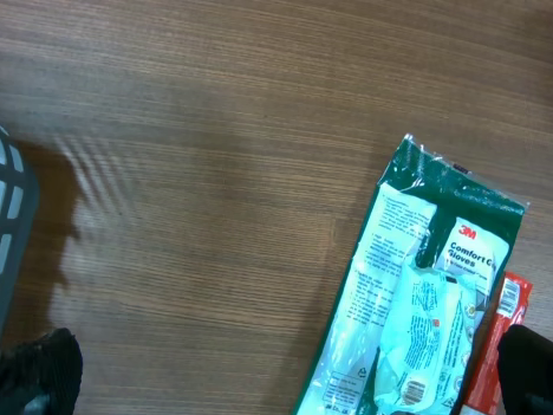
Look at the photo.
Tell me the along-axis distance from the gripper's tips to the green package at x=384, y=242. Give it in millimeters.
203
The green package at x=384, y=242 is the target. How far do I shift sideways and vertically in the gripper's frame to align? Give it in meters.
right 0.07; down 0.09
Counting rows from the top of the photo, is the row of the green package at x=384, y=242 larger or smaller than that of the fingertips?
smaller
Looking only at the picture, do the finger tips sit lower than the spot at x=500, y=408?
no
